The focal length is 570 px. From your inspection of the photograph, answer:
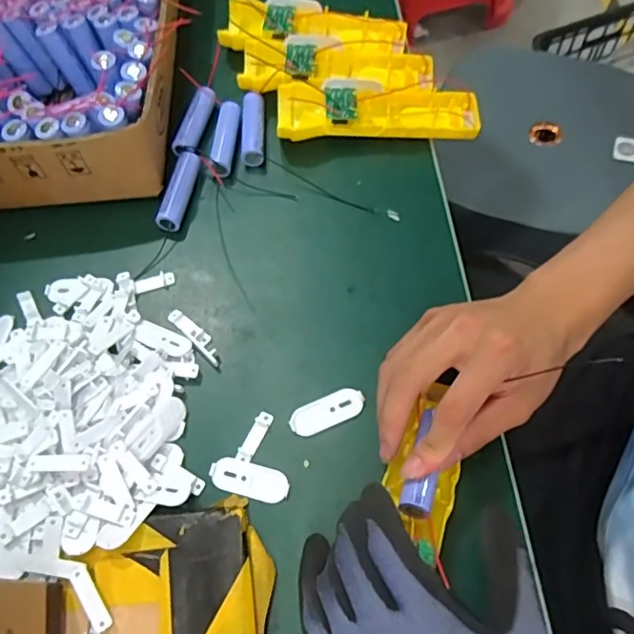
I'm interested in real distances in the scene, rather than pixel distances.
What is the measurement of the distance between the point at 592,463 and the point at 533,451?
0.175ft

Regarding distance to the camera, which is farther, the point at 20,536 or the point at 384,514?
the point at 20,536

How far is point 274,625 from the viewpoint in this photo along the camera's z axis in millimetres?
313

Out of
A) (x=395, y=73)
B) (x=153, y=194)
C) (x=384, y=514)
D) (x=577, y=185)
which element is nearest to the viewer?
(x=384, y=514)

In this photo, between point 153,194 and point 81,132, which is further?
point 153,194

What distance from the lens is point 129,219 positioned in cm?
46.0

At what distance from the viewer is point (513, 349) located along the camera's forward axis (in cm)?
30.8

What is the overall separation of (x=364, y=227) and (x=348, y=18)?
21.2 centimetres

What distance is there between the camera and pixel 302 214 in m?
0.454

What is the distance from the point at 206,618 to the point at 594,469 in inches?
14.81

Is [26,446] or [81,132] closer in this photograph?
[26,446]

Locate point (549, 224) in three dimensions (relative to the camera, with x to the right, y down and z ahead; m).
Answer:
(0.298, -0.117, 0.738)

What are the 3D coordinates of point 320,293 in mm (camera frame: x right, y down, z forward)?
(3, -17, 417)

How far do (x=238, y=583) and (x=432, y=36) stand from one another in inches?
66.43

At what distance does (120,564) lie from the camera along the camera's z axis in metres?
0.320

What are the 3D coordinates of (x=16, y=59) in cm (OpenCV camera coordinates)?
(-24.5, -20.9, 48.5)

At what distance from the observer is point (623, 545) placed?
0.419m

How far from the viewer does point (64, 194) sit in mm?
454

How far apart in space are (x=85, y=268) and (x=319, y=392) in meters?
0.206

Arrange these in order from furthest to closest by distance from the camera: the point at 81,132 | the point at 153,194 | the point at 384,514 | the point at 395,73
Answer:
the point at 395,73
the point at 153,194
the point at 81,132
the point at 384,514

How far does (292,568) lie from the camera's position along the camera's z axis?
0.324 m

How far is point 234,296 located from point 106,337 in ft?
0.306

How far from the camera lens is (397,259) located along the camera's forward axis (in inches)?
16.93
